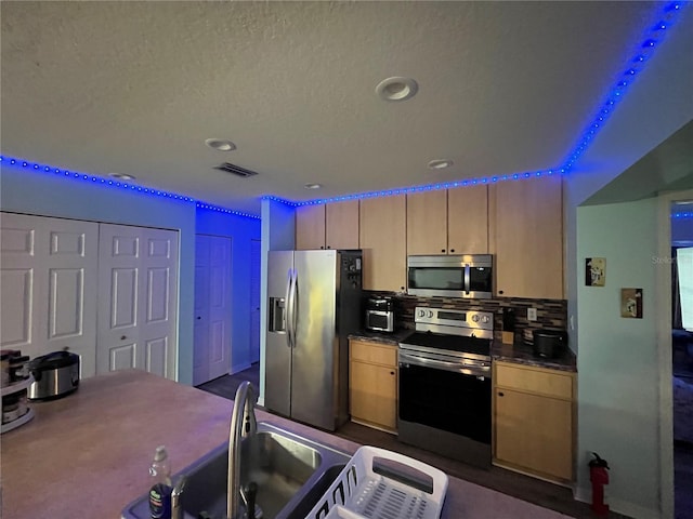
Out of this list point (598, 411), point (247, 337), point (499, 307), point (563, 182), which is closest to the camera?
point (598, 411)

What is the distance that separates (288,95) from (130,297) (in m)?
2.82

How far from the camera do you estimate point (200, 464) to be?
990mm

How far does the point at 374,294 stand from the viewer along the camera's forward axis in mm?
3385

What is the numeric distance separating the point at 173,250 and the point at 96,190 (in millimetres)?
913

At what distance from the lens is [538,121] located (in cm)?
155

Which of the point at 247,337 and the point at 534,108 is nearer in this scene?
the point at 534,108

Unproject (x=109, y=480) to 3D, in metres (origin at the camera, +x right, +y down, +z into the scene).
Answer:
(-0.77, 0.72, 0.92)

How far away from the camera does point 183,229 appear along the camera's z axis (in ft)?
11.2

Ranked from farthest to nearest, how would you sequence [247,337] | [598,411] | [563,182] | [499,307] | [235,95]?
[247,337] > [499,307] > [563,182] > [598,411] > [235,95]

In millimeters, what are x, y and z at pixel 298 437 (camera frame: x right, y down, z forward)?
(-199, 734, 1166)

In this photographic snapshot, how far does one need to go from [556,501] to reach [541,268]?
5.44 ft

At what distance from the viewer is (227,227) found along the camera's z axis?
4.21m

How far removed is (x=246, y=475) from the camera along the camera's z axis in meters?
1.15

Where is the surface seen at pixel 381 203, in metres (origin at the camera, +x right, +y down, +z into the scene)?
(0.39, -0.61, 3.12)

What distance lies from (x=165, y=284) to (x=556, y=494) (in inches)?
158

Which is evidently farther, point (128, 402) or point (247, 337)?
point (247, 337)

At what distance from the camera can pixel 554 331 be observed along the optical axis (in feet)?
7.88

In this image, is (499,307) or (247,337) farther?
(247,337)

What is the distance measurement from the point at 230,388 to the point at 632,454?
3.91 metres

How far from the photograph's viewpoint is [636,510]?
1810 mm

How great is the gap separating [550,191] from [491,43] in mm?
1829

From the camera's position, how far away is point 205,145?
73.3 inches
